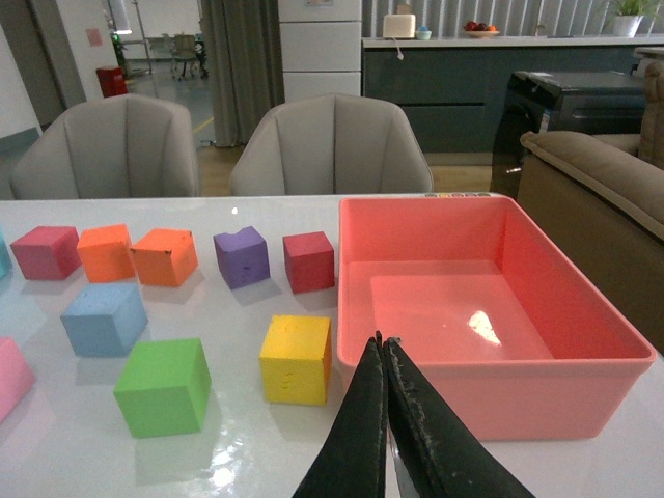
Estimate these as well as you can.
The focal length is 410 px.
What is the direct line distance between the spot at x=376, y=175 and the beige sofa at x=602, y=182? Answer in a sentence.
Going straight from the spot at x=376, y=175 to the beige sofa at x=602, y=182 covers 726 mm.
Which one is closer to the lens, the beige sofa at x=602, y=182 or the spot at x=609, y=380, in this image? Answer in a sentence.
Out of the beige sofa at x=602, y=182 and the spot at x=609, y=380, closest to the camera is the spot at x=609, y=380.
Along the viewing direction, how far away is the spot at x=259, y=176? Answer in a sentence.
Seen from the camera, the spot at x=259, y=176 lies at a depth of 1001 mm.
